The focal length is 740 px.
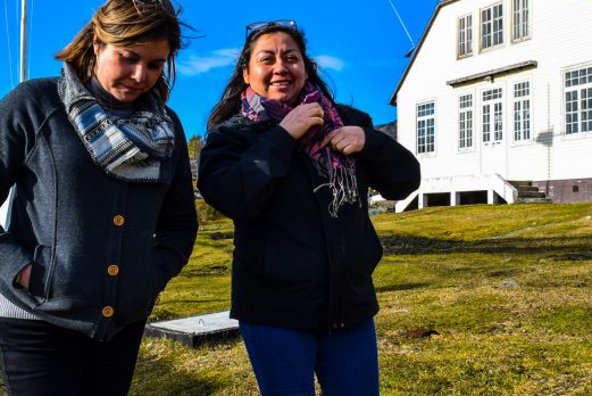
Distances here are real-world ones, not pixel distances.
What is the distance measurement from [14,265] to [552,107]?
67.5 feet

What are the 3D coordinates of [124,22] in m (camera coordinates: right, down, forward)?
(-0.52, -0.53, 2.27)

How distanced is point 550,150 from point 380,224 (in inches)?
235

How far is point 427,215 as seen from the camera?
20158 millimetres

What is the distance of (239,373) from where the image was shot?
4.83 meters

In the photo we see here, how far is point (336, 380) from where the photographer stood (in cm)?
255

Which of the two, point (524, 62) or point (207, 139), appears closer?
point (207, 139)

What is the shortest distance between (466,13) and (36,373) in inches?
945

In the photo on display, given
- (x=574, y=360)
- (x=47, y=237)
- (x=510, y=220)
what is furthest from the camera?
(x=510, y=220)

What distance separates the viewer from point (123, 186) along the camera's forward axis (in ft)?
7.62

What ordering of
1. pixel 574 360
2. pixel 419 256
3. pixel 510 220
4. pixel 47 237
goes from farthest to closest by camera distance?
pixel 510 220 → pixel 419 256 → pixel 574 360 → pixel 47 237

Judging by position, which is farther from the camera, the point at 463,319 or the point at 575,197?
the point at 575,197

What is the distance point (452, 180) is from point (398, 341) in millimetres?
18908

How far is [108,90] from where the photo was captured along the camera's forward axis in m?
2.39

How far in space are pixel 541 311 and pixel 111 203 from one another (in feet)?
14.4

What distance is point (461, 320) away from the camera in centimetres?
574

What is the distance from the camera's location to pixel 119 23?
227 centimetres

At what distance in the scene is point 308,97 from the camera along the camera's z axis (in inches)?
106

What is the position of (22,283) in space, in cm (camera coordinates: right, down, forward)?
(-77, 24, 217)

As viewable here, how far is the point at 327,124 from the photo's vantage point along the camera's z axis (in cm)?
271

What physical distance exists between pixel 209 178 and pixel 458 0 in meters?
23.6

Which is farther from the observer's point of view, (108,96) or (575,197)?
(575,197)

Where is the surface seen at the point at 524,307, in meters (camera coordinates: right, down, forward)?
(1.88, 0.91, 5.95)
